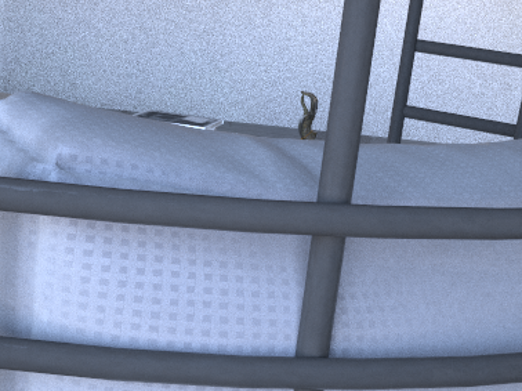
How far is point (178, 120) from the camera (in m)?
4.01
